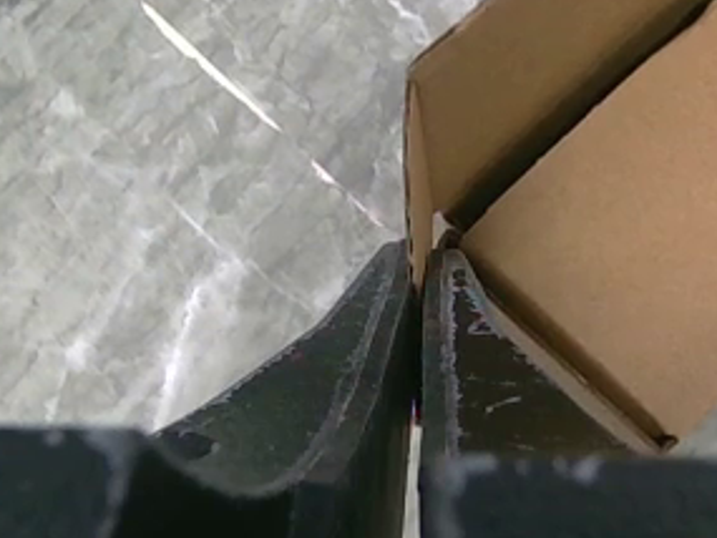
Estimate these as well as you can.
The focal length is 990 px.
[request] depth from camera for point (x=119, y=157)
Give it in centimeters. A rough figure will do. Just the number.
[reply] 29
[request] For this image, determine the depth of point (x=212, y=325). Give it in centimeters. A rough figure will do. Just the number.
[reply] 28
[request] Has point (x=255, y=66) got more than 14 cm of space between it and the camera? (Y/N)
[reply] Y
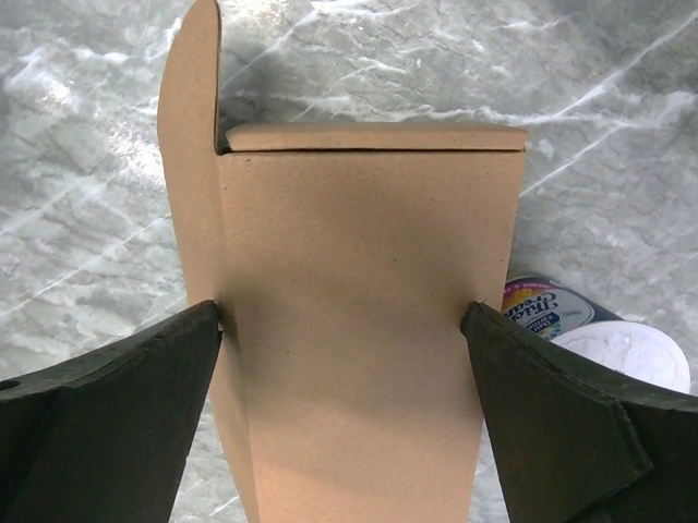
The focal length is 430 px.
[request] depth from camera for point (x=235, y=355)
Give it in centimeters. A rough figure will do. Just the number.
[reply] 15
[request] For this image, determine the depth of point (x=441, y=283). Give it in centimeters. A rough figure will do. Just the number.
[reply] 14
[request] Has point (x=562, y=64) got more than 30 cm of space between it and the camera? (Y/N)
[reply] N
